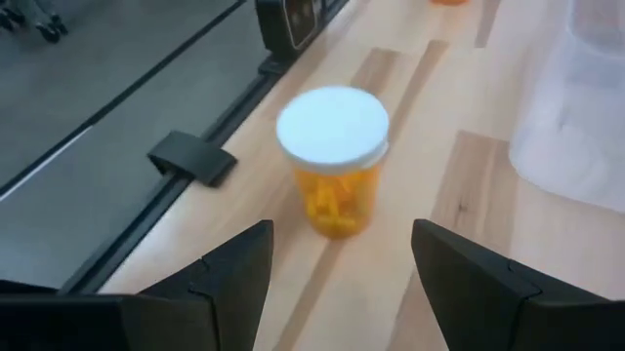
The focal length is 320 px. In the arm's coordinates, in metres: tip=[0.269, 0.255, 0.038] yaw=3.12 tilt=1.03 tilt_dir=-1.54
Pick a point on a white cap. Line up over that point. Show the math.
White cap: pixel (333, 121)
Where the gripper would land: (347, 287)
Gap right in the image ≈ -0.002 m
Gap up in the image ≈ 0.041 m
Image right, in the arm's axes = (cos(yaw), sin(yaw)) = (cos(3.12), sin(3.12)) = (-1.000, 0.022)
Image up, in the arm's axes = (-sin(yaw), cos(yaw)) = (-0.022, -1.000)
Move = gap right · image right + gap up · image up = -0.002 · (-1.000, 0.022) + 0.041 · (-0.022, -1.000) = (0.001, -0.041) m
New position = tip + move = (0.269, 0.255) + (0.001, -0.041) = (0.270, 0.214) m
Length of the move = √(0.001² + (-0.041)²) = 0.041 m
Already lined up (within 0.02 m)? 0.041 ≥ 0.02, so no
